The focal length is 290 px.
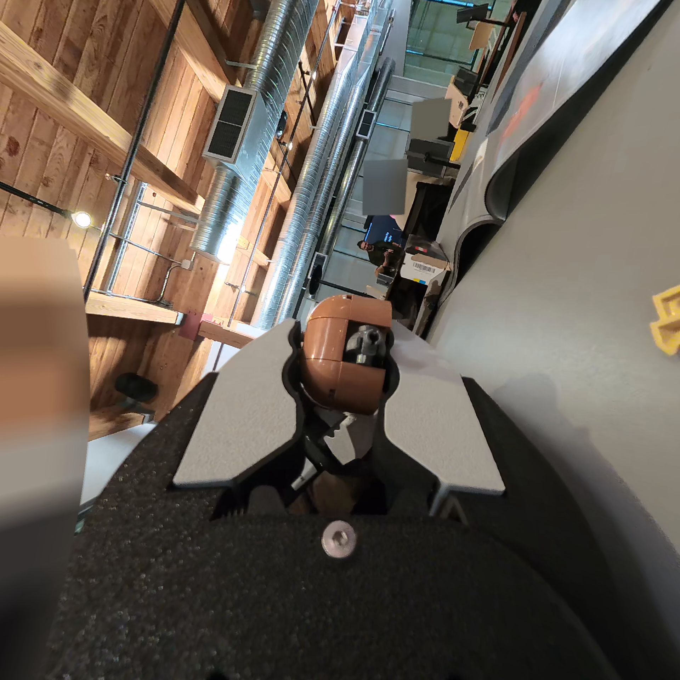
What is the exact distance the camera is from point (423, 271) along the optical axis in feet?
1.519

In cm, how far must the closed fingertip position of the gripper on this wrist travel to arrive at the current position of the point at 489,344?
11.4

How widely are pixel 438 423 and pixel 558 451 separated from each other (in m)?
0.059

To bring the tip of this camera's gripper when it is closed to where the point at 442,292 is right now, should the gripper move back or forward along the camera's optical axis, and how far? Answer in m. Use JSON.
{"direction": "forward", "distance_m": 0.269}

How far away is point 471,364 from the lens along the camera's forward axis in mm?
215

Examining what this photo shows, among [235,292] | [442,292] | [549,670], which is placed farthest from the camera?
[235,292]

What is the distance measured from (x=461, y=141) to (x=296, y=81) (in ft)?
9.874

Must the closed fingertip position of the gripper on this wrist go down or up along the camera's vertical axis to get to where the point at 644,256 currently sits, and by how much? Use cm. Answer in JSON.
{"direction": "up", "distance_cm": 1.9}

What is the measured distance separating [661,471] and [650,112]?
0.140 metres

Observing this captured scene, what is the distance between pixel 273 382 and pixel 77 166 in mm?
3140

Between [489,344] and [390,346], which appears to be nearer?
[390,346]

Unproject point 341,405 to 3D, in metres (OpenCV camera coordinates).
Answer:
(0.001, 0.025, 0.107)

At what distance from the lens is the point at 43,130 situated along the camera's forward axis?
6.269 ft

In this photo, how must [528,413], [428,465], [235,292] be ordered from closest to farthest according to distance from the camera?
[428,465] → [528,413] → [235,292]

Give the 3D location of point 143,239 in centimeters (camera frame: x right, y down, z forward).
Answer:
(-201.2, -102.7, 292.8)

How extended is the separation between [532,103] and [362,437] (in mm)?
262

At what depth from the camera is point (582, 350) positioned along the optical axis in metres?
0.108

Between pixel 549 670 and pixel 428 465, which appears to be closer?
pixel 549 670

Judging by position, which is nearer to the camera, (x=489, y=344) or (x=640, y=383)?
(x=640, y=383)

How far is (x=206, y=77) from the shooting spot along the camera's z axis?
2833 millimetres

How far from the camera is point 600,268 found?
113mm

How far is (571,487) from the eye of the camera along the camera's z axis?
9.2cm

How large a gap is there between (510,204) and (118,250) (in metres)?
3.276

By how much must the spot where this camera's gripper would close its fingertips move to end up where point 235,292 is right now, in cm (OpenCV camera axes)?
(-176.5, -79.5, 466.9)

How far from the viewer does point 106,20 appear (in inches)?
79.85

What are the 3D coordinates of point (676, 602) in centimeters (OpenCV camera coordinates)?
(6.8, 5.3, 5.8)

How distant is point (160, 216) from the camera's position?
9.980 feet
